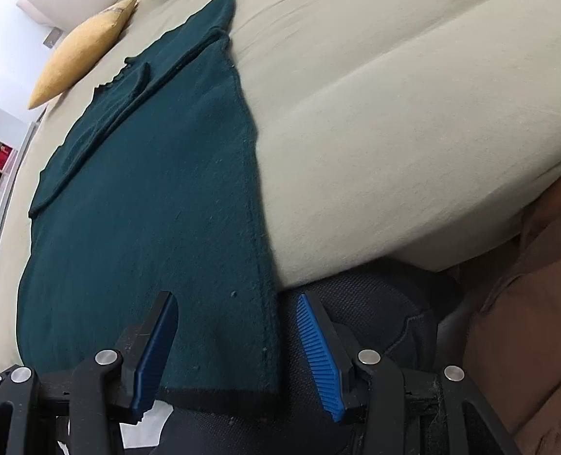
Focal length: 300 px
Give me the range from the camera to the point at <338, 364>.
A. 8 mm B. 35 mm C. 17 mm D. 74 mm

D.

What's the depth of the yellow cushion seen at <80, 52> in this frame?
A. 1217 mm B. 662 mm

B.

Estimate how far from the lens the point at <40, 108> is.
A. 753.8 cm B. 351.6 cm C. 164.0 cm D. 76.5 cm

C.

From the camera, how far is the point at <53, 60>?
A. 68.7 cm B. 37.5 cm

A.

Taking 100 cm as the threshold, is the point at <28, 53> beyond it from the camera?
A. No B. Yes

B.

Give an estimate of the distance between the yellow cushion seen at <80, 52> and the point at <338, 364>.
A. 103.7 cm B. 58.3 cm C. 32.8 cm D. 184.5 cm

A.

